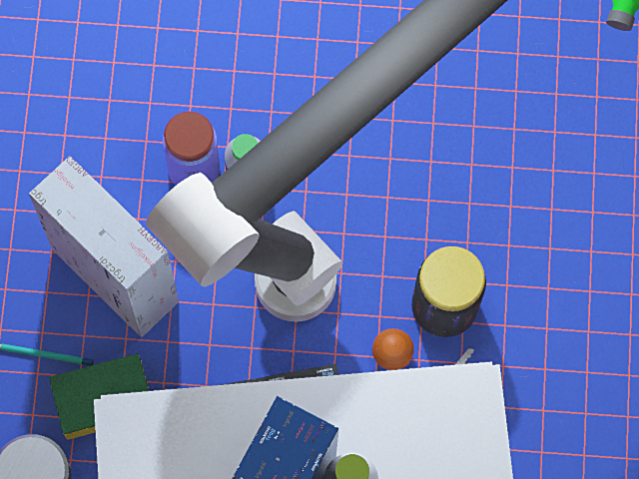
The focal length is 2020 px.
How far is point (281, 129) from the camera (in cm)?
188.4
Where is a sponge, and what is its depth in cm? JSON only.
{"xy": [90, 386], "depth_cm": 226.0}
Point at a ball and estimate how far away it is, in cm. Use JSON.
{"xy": [392, 349], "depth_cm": 226.7}
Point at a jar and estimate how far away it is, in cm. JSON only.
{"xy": [448, 291], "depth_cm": 220.4}
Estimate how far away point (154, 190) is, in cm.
236.7
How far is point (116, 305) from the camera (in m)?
2.275
